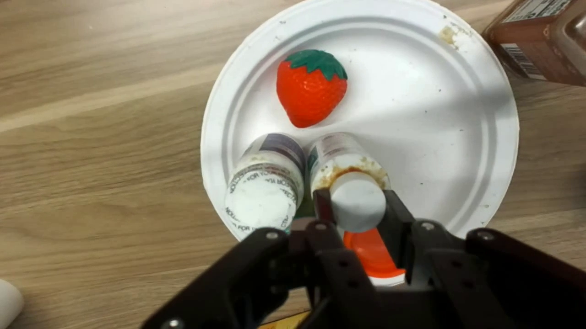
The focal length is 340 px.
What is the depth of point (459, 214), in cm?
24.6
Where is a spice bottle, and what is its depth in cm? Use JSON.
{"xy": [543, 41], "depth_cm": 16.1}
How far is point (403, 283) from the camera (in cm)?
26.7
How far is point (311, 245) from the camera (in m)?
0.12
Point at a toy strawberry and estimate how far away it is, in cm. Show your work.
Position in the image: (311, 89)
Endpoints: (294, 52), (328, 115)
Size in pixels = √((328 - 294)² + (115 - 52)²) = 72 px
Actual size ≈ 4.4 cm
Distance from the camera = focal length × actual size / size in pixels = 340 × 4.4 / 72 = 20.8 cm
